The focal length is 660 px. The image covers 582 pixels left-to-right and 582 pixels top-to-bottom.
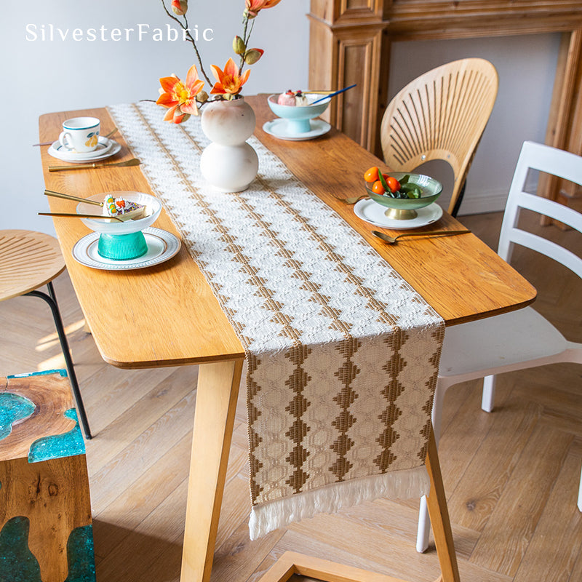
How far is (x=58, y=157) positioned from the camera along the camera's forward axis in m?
1.65

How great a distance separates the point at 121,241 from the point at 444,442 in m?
1.12

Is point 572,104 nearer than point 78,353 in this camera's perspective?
No

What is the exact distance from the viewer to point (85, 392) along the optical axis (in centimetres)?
204

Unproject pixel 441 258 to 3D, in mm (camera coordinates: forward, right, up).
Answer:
(1233, 281, 60)

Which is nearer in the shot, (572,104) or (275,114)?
(275,114)

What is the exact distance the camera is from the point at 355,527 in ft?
5.30

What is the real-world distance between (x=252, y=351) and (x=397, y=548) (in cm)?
85

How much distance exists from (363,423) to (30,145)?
197 cm

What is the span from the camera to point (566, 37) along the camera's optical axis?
9.58ft

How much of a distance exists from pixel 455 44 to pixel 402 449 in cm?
222

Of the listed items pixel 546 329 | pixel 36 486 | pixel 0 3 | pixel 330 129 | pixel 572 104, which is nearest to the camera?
pixel 36 486

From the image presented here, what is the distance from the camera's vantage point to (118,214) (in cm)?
118

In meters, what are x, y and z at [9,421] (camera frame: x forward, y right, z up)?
(1.33, -0.56, -0.26)

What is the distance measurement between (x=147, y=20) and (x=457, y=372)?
1844mm

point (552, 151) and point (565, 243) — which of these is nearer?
point (552, 151)

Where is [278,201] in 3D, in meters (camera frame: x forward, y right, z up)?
(1.46, -0.03, 0.20)

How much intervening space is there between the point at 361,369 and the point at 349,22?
1.77 meters

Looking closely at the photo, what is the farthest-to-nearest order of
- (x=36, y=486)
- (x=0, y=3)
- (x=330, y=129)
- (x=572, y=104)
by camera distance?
(x=572, y=104) > (x=0, y=3) > (x=330, y=129) > (x=36, y=486)

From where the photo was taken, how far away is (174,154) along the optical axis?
170 centimetres

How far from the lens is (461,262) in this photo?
1.22 meters

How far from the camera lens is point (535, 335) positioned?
5.01ft

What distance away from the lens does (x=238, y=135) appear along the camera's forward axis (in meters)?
1.40
